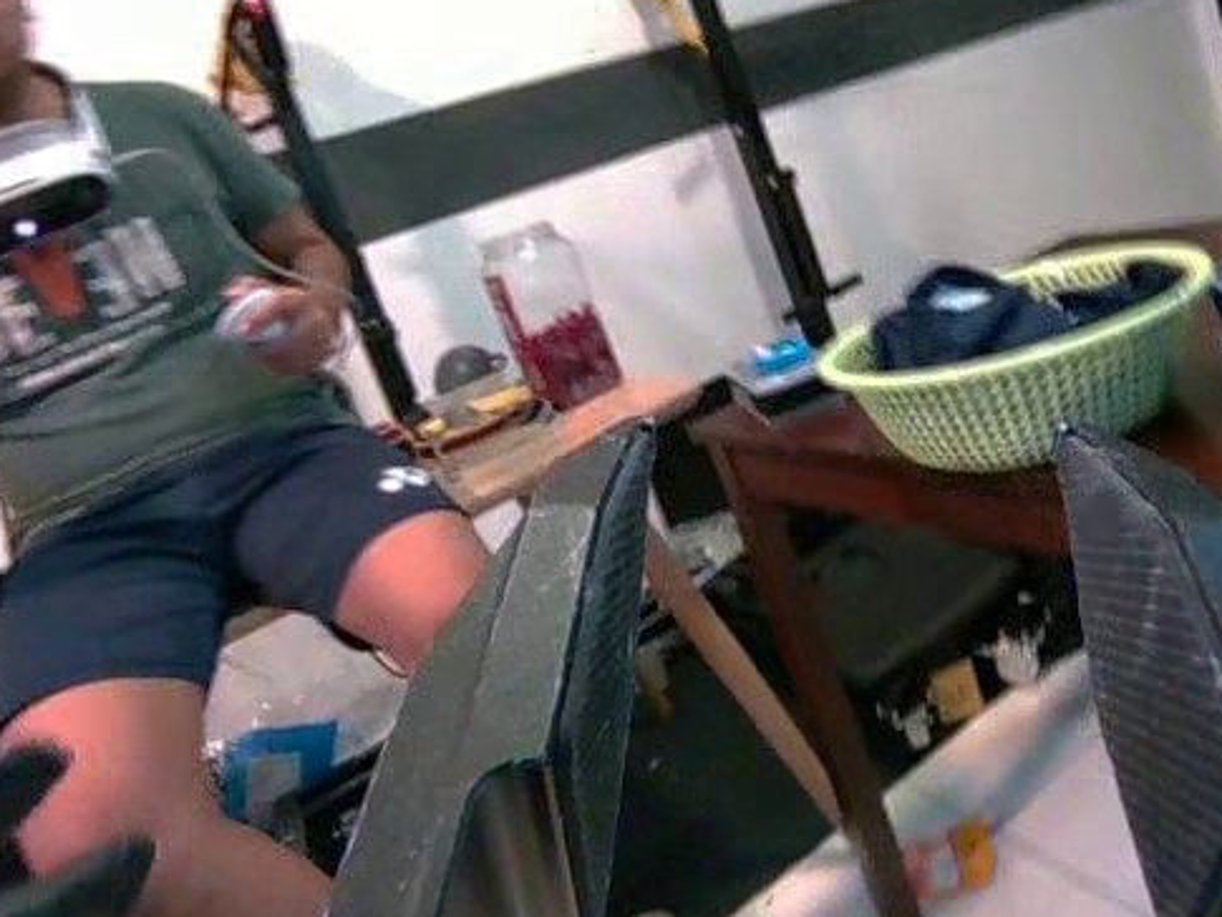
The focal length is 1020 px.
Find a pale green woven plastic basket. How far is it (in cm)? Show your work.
Position in the image: (976, 416)
Edge pixels: (875, 421), (1192, 305)
Apparent size = sqrt((1192 - 875)^2 + (421 - 305)^2) = 338 px
True size ≈ 20.6 cm
Distance = focal length * true size / apparent size = 1020 * 20.6 / 338 = 62.2 cm
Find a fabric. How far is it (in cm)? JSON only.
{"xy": [132, 588], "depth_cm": 88.8}
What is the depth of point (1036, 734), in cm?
142.3
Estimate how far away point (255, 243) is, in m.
1.104
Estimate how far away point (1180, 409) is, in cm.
63.0
